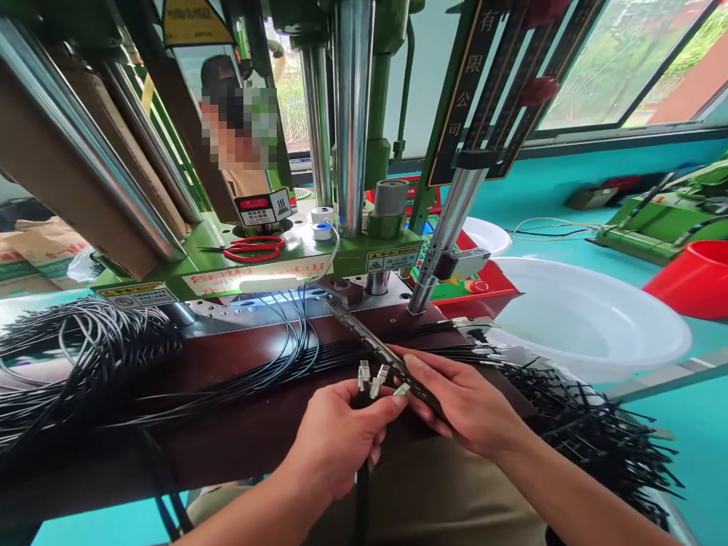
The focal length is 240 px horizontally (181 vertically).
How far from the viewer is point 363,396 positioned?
0.848ft

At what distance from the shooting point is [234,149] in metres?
0.28

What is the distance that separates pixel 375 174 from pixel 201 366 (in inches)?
17.79

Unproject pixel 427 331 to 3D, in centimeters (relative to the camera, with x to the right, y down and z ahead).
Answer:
(9.4, 11.9, 39.6)

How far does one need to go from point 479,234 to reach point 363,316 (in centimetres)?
113.7

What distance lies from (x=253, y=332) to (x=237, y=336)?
26 millimetres

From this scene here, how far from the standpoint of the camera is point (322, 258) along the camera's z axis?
0.33m

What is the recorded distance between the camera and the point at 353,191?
31.4 centimetres

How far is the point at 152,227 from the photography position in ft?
0.83

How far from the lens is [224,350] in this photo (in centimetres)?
34.1

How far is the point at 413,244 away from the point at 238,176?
26.3cm

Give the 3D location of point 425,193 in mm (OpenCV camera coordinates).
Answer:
(77, -138, 346)

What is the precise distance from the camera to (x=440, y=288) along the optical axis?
1.885 ft

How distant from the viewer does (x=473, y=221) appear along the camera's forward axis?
1.36m

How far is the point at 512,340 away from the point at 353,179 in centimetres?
75.0

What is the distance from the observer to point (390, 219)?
340 millimetres

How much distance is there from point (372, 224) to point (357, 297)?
0.18m

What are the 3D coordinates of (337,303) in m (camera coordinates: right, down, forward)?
(-0.039, 0.058, 0.341)
